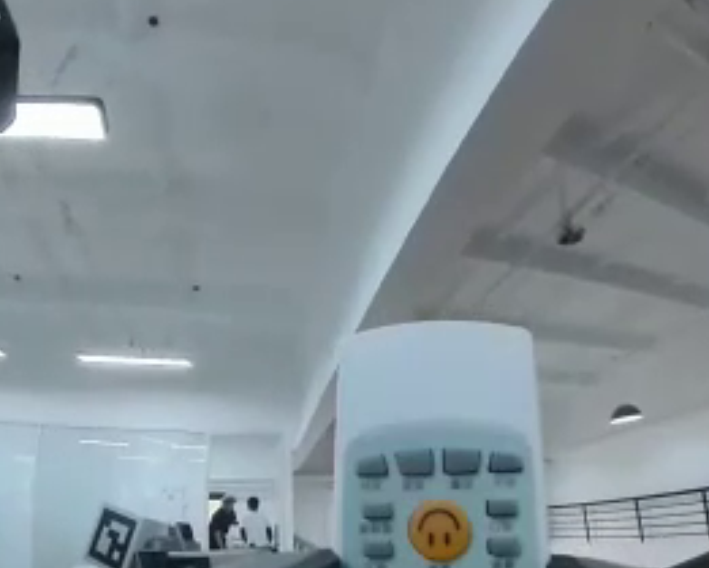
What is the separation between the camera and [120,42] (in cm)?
224.7

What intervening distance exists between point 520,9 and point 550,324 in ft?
17.124

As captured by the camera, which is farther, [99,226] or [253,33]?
[99,226]

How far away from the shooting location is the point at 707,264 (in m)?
3.840

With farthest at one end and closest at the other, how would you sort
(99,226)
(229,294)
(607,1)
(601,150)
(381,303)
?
1. (229,294)
2. (99,226)
3. (601,150)
4. (381,303)
5. (607,1)

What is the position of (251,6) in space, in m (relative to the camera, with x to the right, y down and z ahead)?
(-0.605, -1.504, 2.125)

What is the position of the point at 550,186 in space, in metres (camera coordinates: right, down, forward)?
(1.541, -0.844, 3.078)

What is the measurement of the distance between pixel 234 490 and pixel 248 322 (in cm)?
211.8

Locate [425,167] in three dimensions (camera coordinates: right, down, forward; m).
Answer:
(0.207, -0.364, 1.254)

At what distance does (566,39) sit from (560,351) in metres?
6.063

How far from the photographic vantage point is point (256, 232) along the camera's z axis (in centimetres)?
388.8

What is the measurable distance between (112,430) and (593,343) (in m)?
6.932

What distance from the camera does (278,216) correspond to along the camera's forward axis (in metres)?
3.691

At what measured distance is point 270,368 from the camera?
550.1cm

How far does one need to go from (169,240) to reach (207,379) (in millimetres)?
2102

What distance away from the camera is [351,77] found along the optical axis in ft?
8.192

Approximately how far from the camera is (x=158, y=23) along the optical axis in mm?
2171

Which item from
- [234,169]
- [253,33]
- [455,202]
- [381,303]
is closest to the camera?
[455,202]

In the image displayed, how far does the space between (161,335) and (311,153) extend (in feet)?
11.921

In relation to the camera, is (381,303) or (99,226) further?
(99,226)

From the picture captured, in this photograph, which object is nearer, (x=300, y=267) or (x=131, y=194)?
(x=131, y=194)

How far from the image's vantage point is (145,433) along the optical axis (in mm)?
4849

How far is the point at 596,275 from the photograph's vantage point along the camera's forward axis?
4.131m
